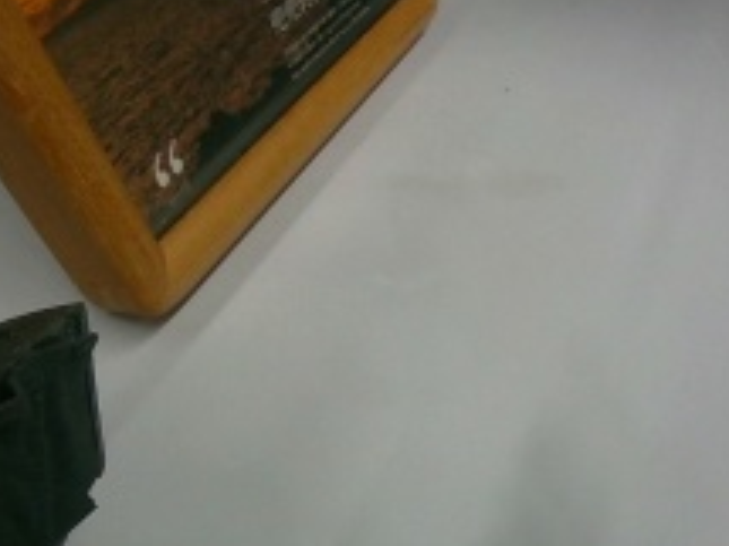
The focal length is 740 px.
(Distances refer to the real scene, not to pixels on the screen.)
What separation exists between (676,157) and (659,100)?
32 millimetres

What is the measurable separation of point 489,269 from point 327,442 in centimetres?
6.9

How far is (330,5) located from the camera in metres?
0.225

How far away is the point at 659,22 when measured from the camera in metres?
0.300

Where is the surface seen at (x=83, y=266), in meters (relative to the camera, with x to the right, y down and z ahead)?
(-0.064, -0.001, 0.168)

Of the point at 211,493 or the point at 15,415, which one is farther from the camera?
the point at 211,493

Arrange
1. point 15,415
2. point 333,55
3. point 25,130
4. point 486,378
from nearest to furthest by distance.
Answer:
point 15,415 → point 25,130 → point 486,378 → point 333,55

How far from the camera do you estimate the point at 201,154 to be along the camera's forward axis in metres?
0.183

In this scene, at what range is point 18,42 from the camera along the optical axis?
14.1 cm

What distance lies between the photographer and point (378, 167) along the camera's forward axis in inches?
8.95

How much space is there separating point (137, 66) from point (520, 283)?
0.359 ft

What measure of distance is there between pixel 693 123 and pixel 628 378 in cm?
11.8

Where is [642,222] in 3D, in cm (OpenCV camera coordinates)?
(8.3, -1.5, 21.9)

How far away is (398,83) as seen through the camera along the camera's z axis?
25.8cm

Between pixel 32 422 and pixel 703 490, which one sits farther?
pixel 703 490

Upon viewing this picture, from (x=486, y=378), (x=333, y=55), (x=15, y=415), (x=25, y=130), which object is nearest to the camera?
(x=15, y=415)

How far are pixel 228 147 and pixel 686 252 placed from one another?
0.434ft

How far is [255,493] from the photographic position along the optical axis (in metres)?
0.154

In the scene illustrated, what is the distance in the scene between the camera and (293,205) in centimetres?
21.3

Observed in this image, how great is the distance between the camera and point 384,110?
0.809ft

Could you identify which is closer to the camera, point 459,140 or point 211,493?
point 211,493

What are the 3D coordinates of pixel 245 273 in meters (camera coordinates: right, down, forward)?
(-0.031, 0.000, 0.195)

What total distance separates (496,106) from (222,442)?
15.1 centimetres
